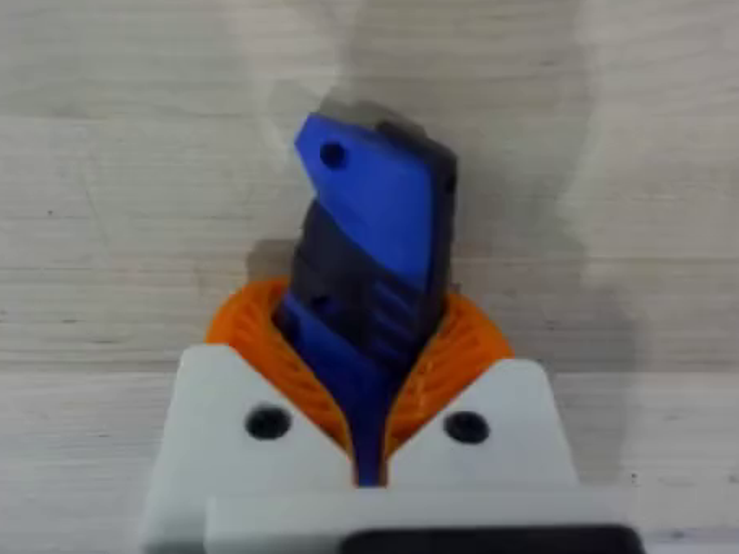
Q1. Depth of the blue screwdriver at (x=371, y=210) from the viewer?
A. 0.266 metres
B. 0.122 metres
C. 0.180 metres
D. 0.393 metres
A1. C.

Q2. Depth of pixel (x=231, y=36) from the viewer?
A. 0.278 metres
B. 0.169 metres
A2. B.

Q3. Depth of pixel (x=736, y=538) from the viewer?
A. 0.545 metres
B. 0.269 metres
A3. B.

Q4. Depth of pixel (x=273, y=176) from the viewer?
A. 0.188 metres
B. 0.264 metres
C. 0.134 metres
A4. A.

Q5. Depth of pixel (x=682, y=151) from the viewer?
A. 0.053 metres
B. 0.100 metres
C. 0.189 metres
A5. C.

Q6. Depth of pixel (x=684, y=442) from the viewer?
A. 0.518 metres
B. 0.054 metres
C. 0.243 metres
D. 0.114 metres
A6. C.

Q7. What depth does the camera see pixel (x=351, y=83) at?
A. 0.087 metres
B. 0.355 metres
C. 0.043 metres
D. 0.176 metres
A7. D.

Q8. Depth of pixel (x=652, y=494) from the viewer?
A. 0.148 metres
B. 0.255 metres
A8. B.

